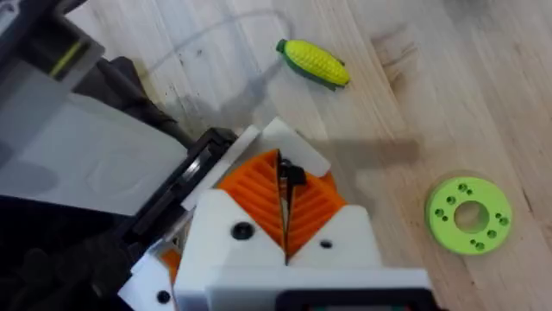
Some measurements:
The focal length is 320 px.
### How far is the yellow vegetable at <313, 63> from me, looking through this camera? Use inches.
Estimated at 14 in.

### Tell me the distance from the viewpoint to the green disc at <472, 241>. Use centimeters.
Its depth is about 36 cm.

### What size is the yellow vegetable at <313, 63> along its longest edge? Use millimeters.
My estimate is 92 mm.

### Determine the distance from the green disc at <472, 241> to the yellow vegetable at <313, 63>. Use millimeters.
The distance is about 271 mm.

